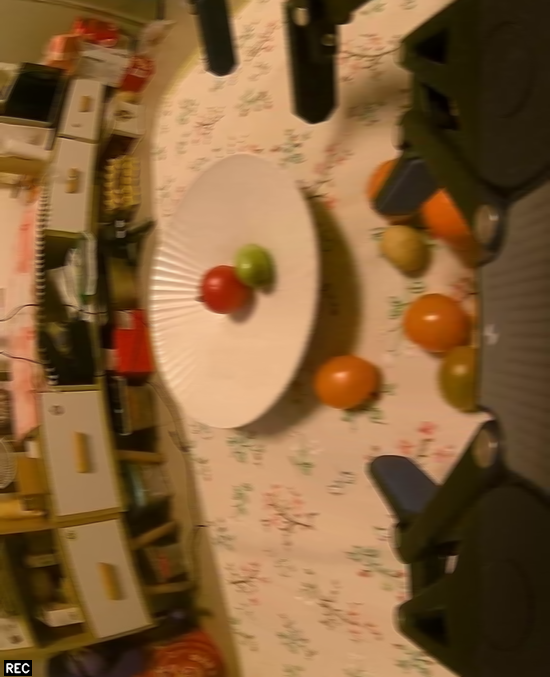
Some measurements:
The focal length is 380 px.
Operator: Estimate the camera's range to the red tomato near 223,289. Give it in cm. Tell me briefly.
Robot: Looks like 29.0 centimetres.
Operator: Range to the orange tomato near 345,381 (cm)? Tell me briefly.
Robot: Its depth is about 21.6 centimetres.
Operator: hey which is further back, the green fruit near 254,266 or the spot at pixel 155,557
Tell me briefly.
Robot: The farther one is the spot at pixel 155,557.
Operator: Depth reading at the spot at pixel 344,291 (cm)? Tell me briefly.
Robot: Close to 24.2 centimetres.
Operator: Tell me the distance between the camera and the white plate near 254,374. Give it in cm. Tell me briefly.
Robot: That's 27.5 centimetres.
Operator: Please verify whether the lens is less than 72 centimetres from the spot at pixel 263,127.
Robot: Yes
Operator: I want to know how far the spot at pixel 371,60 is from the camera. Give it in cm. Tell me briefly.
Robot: Estimated at 21.5 centimetres.
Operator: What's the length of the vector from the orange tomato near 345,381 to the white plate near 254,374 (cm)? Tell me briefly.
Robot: That's roughly 8.1 centimetres.
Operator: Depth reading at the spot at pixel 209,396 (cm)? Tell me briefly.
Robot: 30.1 centimetres.
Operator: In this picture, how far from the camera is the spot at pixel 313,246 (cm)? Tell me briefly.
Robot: The spot at pixel 313,246 sits about 21.3 centimetres away.
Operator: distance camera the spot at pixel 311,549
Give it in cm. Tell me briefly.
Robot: Maybe 25.6 centimetres.
